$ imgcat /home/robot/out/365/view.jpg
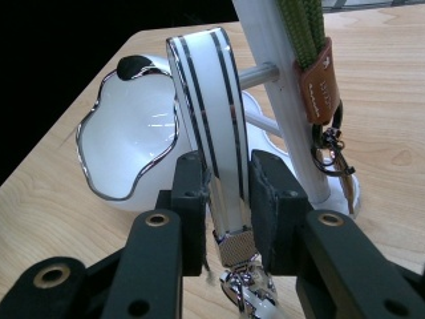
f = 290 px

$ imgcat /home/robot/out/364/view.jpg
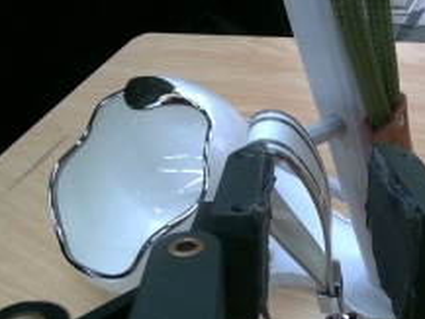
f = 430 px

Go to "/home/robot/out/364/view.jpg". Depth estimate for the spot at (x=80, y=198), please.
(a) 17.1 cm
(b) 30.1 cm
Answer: (b)
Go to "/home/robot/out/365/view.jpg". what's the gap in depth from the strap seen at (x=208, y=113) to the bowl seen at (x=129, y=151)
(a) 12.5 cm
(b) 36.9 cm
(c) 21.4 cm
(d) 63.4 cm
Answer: (c)
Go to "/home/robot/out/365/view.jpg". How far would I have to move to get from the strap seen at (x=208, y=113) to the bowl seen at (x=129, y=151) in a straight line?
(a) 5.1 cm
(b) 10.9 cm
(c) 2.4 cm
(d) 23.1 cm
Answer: (d)
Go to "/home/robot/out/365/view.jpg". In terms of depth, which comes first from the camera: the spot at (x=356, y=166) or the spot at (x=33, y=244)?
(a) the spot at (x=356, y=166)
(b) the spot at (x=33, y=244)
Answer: (a)
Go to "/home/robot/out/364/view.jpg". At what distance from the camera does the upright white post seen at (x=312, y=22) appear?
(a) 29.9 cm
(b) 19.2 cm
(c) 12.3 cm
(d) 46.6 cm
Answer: (c)
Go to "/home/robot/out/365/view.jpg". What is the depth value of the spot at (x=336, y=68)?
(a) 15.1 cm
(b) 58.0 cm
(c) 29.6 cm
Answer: (c)
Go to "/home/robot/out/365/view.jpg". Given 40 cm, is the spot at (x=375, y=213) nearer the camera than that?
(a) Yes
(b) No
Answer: (a)
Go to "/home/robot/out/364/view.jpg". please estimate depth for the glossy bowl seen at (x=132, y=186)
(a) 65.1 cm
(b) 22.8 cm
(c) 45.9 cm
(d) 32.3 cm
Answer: (d)
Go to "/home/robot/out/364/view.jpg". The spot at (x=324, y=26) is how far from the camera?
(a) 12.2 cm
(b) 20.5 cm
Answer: (a)
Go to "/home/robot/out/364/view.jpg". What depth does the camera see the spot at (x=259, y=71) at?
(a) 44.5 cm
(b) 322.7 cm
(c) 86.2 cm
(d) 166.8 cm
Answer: (a)
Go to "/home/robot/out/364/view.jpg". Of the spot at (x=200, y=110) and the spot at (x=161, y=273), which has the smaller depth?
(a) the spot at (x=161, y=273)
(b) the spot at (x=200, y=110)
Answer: (a)
